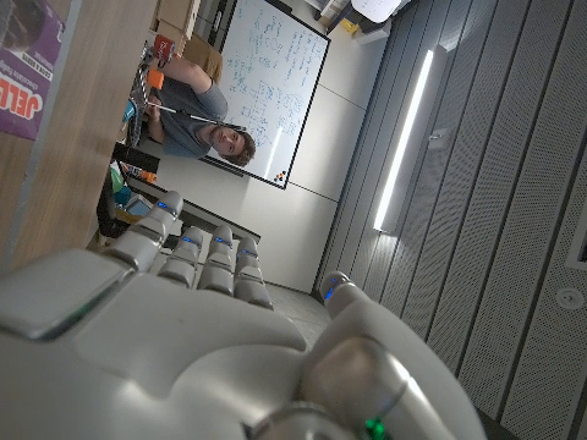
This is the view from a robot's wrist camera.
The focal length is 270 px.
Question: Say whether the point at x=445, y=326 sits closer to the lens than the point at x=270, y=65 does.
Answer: Yes.

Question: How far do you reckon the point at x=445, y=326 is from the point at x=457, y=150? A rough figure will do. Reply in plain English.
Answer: Around 0.9 m.

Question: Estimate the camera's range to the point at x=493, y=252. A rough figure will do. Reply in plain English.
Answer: It's about 1.4 m away.

